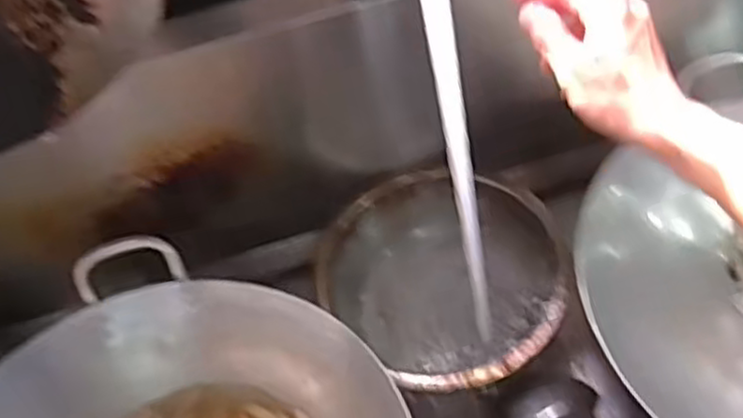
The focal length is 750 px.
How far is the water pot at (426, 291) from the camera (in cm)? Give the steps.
Edge pixels: (313, 280), (568, 280)
Actual size ≈ 30.4 cm
Apparent size = 568 - 313 = 255 px
Depth = focal length × actual size / apparent size = 750 × 30.4 / 255 = 89.4 cm
